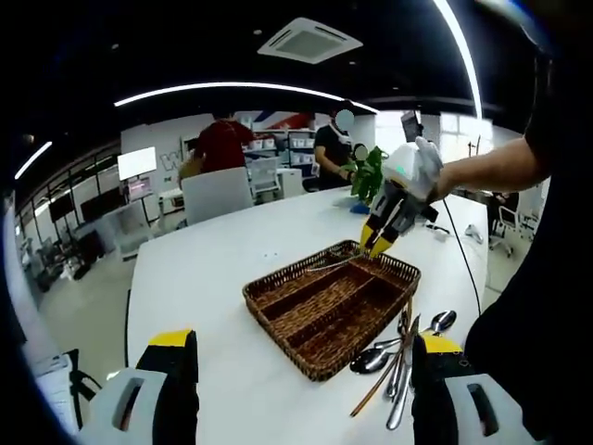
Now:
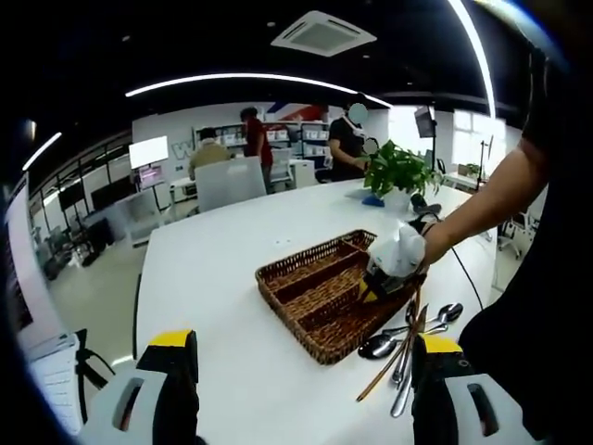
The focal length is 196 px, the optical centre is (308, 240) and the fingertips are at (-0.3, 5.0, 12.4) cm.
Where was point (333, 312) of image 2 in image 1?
[323, 328]
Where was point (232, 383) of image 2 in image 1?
[224, 401]
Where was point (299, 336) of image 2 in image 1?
[289, 353]
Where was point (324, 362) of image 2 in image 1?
[316, 379]
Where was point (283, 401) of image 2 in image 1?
[277, 419]
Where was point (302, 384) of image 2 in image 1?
[293, 402]
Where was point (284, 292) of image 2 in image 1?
[273, 308]
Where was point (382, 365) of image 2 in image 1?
[375, 379]
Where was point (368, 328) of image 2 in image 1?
[359, 343]
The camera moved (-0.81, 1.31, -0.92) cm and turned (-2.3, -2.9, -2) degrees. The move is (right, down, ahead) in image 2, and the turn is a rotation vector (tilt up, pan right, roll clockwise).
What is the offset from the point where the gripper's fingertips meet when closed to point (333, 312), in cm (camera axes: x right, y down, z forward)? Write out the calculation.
Same point in image 1: (323, 328)
Lens distortion: small
With the camera's turn undone = (323, 328) rotated by (2.3, 2.9, 2) degrees = (330, 320)
Disparity in y = 320 - 312 = 8 px, too small to triangulate
Estimated depth ~ 35.6 cm
Right of the camera ~ 4.8 cm
Down from the camera ~ 13.9 cm
Offset = (right, down, depth) - fingertips = (4.8, 13.9, 35.6) - (-0.3, 5.0, 12.4) = (5.1, 8.9, 23.2) cm
Is that point where the fingertips would close? no
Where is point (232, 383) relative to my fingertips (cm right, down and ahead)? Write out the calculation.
Same point in image 1: (224, 401)
Lens distortion: too large to triangulate
Estimated depth ~ 22.8 cm
Right of the camera ~ -11.9 cm
Down from the camera ~ 22.3 cm
Offset = (right, down, depth) - fingertips = (-11.9, 22.3, 22.8) - (-0.3, 5.0, 12.4) = (-11.6, 17.3, 10.4) cm
Is that point where the fingertips would close? no
